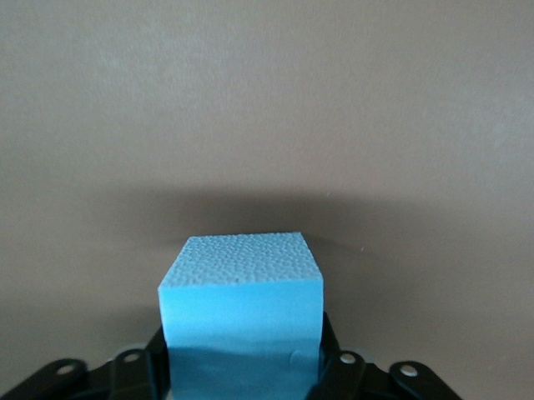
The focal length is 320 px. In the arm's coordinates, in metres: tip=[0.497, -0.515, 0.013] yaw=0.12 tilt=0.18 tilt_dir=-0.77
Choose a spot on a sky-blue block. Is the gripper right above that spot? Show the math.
Sky-blue block: pixel (242, 295)
Going straight down, the gripper lands at: (249, 325)
Gap right in the picture ≈ -0.003 m
Gap up in the picture ≈ 0.039 m
Picture right, in the arm's axes = (cos(yaw), sin(yaw)) = (cos(0.12), sin(0.12)) = (0.993, 0.120)
Picture up, in the arm's axes = (-sin(yaw), cos(yaw)) = (-0.120, 0.993)
Move = gap right × picture right + gap up × picture up = -0.003 × (0.993, 0.120) + 0.039 × (-0.120, 0.993) = (-0.008, 0.038) m
Goal = tip + move = (0.497, -0.515) + (-0.008, 0.038) = (0.489, -0.477) m
Length of the move = √((-0.008)² + 0.038²) = 0.039 m
Lined up (within 0.02 m)? 0.039 ≥ 0.02, so no
